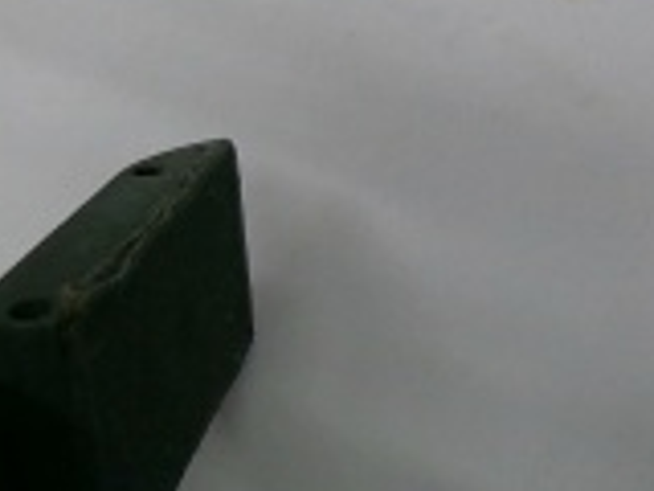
| the spot at pixel 455,337 depth value | 104 mm |
| range the spot at pixel 623,128 to the spot at pixel 541,169 | 12 mm |
| the spot at pixel 292,472 depth from viewpoint | 101 mm |
| Euclidean distance the spot at pixel 455,337 to the spot at pixel 2,26 | 78 mm |
| camera depth of the spot at pixel 2,26 | 132 mm |
| deeper of the spot at pixel 541,169 and the spot at pixel 112,231 | The spot at pixel 541,169 |
| the spot at pixel 263,247 camera depth | 112 mm |
